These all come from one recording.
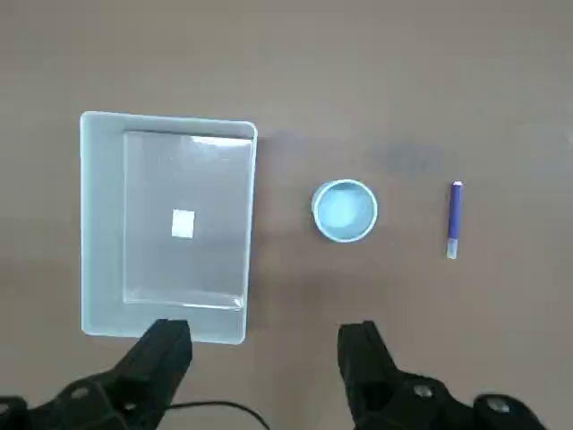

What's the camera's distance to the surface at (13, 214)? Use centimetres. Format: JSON {"answer_cm": 58}
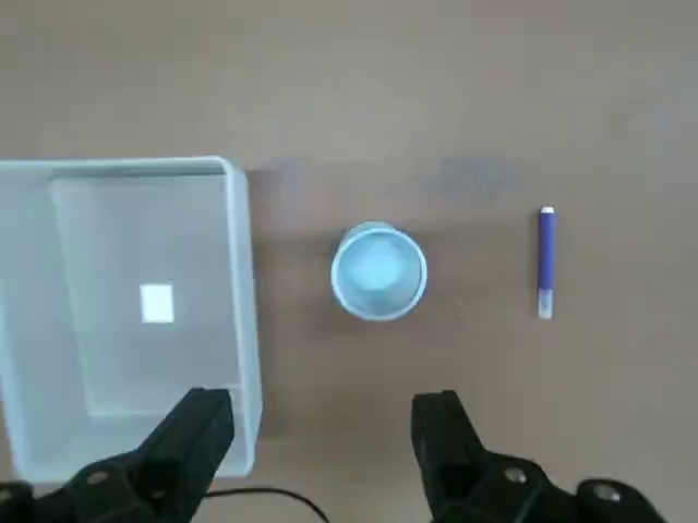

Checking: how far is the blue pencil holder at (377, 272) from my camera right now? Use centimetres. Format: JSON {"answer_cm": 49}
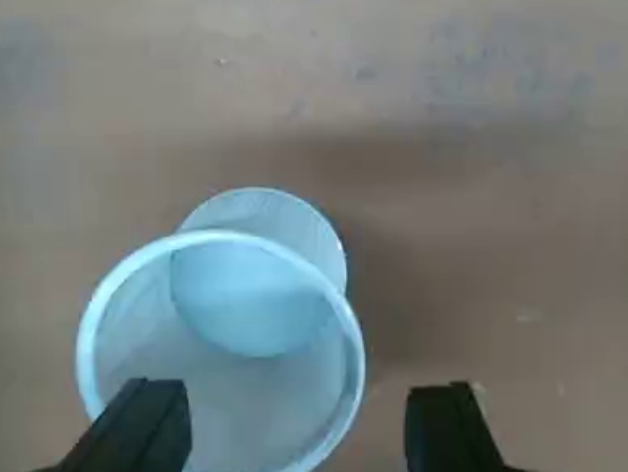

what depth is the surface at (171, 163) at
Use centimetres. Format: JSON {"answer_cm": 28}
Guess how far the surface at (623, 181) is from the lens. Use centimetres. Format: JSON {"answer_cm": 27}
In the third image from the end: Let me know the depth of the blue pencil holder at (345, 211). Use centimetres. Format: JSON {"answer_cm": 58}
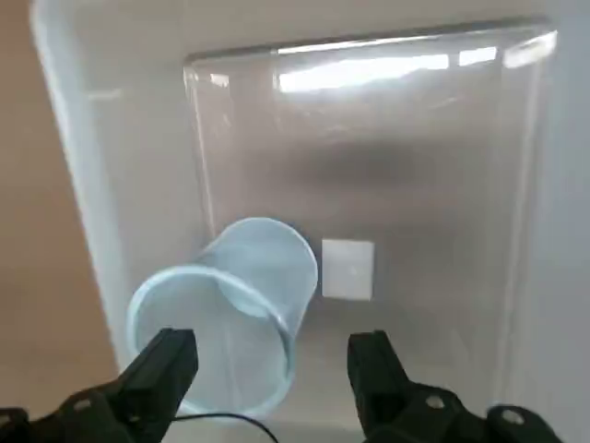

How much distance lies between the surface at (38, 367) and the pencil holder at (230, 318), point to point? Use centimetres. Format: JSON {"answer_cm": 22}
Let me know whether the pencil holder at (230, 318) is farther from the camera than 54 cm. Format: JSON {"answer": false}
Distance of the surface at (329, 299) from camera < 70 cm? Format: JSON {"answer": true}
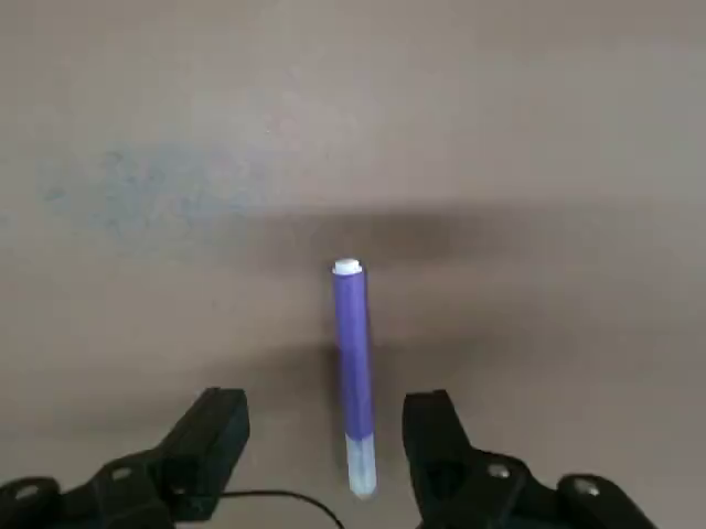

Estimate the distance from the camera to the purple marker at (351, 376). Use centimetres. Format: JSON {"answer_cm": 23}
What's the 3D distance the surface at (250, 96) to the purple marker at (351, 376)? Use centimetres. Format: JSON {"answer_cm": 15}
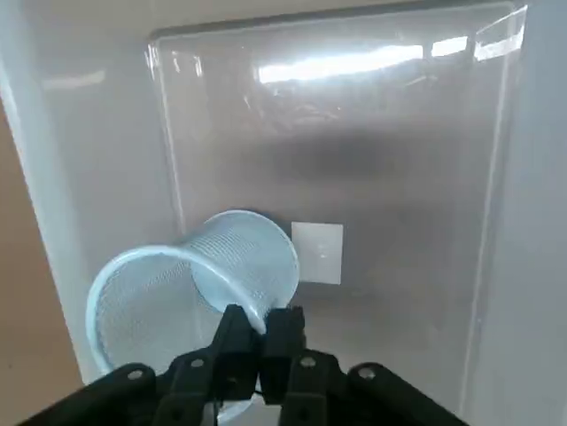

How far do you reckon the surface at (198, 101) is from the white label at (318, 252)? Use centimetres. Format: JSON {"answer_cm": 13}
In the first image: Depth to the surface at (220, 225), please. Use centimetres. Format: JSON {"answer_cm": 59}
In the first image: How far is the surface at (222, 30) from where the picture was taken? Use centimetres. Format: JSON {"answer_cm": 55}
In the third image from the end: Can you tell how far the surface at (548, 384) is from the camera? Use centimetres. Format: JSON {"answer_cm": 25}
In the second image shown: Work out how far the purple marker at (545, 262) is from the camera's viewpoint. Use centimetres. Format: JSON {"answer_cm": 49}
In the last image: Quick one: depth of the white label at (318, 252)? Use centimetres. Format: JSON {"answer_cm": 24}
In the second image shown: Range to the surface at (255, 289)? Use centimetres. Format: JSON {"answer_cm": 50}
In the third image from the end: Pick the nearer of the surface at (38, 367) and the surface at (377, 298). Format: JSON {"answer": "surface at (377, 298)"}
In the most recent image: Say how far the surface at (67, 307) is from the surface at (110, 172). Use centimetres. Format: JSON {"answer_cm": 7}
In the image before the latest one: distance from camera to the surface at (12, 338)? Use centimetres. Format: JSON {"answer_cm": 23}
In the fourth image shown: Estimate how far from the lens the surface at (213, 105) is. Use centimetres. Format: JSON {"answer_cm": 24}
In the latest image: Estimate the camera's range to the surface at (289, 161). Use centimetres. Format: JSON {"answer_cm": 23}
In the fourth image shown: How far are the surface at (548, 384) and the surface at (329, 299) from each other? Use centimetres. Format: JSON {"answer_cm": 16}
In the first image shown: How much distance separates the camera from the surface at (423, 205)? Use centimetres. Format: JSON {"answer_cm": 59}
